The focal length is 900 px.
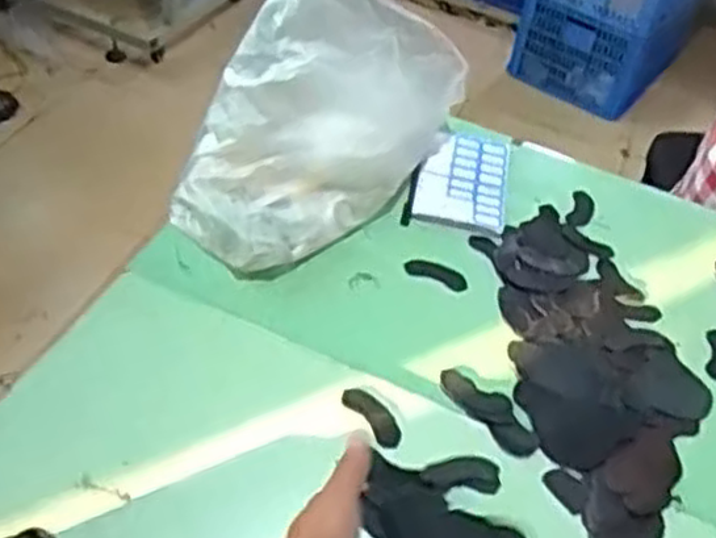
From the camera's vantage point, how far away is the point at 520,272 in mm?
1120

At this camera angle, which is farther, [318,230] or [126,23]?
[126,23]

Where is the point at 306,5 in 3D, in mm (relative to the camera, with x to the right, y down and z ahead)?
(-65, -336, 1130)

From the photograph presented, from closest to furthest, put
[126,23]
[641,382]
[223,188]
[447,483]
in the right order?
[447,483] < [641,382] < [223,188] < [126,23]

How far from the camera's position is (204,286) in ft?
3.35

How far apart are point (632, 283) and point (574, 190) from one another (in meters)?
0.18

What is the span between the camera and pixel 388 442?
0.90m

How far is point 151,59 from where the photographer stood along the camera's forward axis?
2458 millimetres

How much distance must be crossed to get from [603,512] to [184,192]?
60.1 centimetres

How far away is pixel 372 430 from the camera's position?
0.92m

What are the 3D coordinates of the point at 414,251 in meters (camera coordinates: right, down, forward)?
(0.070, -0.022, 1.120)

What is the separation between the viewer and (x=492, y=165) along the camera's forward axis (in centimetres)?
126.3

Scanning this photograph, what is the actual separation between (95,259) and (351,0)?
107.4 cm

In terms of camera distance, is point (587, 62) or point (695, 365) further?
point (587, 62)

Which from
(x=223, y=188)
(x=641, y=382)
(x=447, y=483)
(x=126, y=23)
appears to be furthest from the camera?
(x=126, y=23)

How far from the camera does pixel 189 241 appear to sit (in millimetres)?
1072

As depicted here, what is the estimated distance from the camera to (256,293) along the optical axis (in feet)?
3.37

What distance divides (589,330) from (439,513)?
325mm

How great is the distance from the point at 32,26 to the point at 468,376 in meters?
1.81

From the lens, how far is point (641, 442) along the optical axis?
3.132 feet

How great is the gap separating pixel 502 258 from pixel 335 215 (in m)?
0.22

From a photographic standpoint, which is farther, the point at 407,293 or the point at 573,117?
the point at 573,117

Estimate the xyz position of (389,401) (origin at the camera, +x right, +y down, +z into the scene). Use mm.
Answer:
(33, 136, 933)
